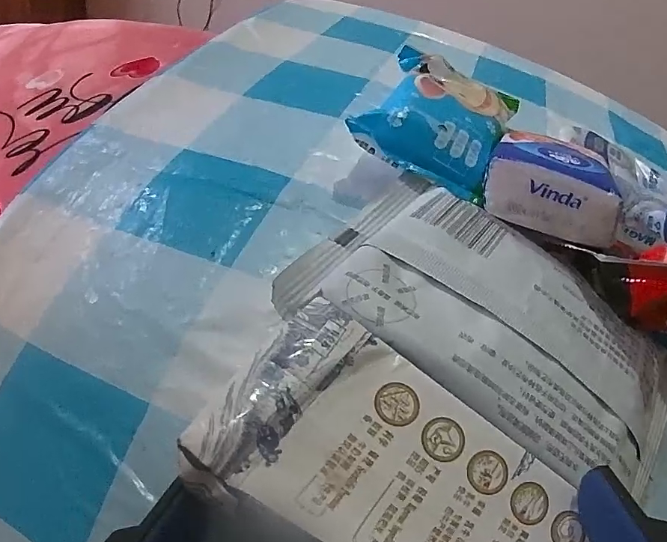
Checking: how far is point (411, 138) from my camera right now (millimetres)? About 181 mm from the camera.
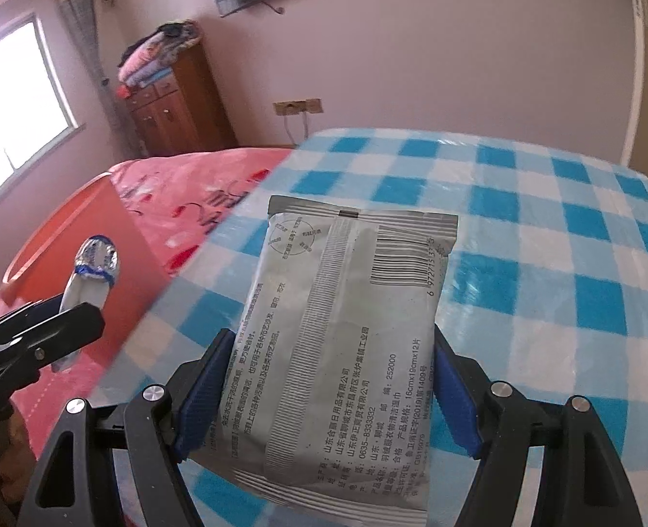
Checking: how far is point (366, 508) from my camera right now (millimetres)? About 75 mm from the camera.
